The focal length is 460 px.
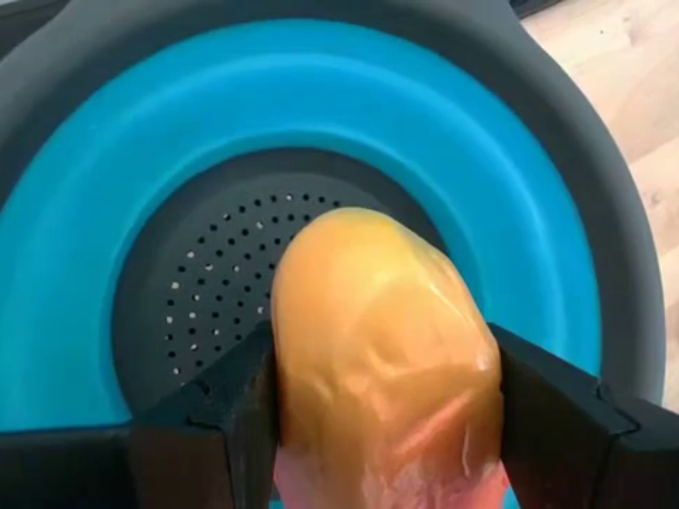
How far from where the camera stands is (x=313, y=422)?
0.268 feet

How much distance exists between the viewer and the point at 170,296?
0.167m

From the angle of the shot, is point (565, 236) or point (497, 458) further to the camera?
point (565, 236)

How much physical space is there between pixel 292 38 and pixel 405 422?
0.342 ft

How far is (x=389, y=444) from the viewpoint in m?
0.078

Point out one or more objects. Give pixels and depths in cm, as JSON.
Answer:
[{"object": "larger red-orange fruit", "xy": [379, 338], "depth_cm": 7.9}]

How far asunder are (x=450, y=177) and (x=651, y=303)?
0.249 feet

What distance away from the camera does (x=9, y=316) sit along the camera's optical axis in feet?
0.367

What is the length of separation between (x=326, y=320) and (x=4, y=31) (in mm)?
692

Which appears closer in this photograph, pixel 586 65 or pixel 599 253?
pixel 599 253

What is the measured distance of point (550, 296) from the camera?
0.532ft

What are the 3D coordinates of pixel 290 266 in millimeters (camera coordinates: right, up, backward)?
(-10, -2, -89)

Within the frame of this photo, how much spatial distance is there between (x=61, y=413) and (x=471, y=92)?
15.2cm

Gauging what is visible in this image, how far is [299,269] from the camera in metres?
0.087

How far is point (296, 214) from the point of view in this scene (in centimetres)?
18.1

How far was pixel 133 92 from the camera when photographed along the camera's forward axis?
0.373 feet

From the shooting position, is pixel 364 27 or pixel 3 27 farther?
pixel 3 27

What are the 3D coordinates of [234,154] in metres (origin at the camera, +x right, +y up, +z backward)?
(-0.036, 0.034, -0.158)
